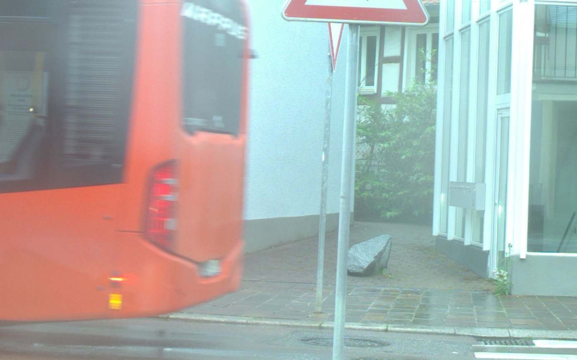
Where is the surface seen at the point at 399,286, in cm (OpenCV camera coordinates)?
(133, 127, 1694)

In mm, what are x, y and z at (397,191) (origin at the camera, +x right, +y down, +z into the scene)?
(2060, 211, 26651)

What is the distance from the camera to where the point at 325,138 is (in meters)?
22.4

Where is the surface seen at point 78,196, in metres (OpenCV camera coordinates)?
(-1.54, 0.12, 10.32)

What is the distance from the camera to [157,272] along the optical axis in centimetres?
1020

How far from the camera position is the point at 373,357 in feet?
37.6

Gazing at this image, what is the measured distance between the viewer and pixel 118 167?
1032 cm

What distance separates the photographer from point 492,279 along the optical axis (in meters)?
18.0

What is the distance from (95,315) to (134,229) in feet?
2.28

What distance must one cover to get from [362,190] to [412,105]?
325cm

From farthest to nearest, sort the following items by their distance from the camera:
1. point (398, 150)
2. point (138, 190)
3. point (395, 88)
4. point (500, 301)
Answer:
point (395, 88) → point (398, 150) → point (500, 301) → point (138, 190)

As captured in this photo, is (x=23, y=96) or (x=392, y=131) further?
(x=392, y=131)

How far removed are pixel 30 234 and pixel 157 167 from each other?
1.08m

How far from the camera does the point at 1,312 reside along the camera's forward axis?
1046cm

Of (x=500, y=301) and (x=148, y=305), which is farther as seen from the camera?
(x=500, y=301)

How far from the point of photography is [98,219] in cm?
1031

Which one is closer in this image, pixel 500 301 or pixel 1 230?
pixel 1 230

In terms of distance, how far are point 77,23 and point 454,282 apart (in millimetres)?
8185

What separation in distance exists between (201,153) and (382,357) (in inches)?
101

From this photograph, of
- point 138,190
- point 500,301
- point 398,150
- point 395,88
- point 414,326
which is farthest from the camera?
point 395,88

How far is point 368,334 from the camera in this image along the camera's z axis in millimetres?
13189

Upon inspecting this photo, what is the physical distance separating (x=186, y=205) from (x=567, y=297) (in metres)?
7.27

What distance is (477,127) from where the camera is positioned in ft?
65.2
